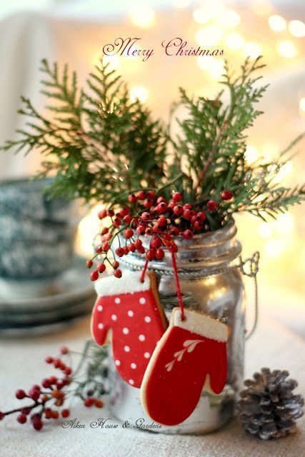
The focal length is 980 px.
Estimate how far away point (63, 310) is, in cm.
101.1
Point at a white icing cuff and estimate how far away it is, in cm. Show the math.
Location: (201, 324)
Edges: (173, 314), (228, 335)
Size in the image = √((228 - 173)² + (335 - 314)²) = 59 px
Actual size ≈ 4.4 cm
Distance = focal length × actual size / size in the image = 980 × 4.4 / 59 = 73.1 cm
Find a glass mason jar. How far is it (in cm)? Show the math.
Location: (208, 297)
Edges: (175, 433), (215, 231)
Size in the image = √((215 - 175)² + (433 - 231)²) = 206 px
Actual size ≈ 16.2 cm
Distance = focal length × actual size / size in the image = 980 × 16.2 / 206 = 77.1 cm
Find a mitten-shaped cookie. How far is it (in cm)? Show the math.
Location: (185, 366)
Edges: (156, 420), (209, 316)
Size in the image = √((209 - 156)² + (420 - 316)²) = 117 px
Actual size ≈ 8.9 cm
Distance = focal length × actual size / size in the image = 980 × 8.9 / 117 = 74.5 cm
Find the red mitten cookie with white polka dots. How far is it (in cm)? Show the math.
Location: (128, 321)
Edges: (124, 271), (134, 385)
Size in the image = √((134 - 124)² + (385 - 271)²) = 114 px
Actual size ≈ 9.0 cm
Distance = focal length × actual size / size in the image = 980 × 9.0 / 114 = 77.4 cm
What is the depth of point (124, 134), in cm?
82.5
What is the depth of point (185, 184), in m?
0.812
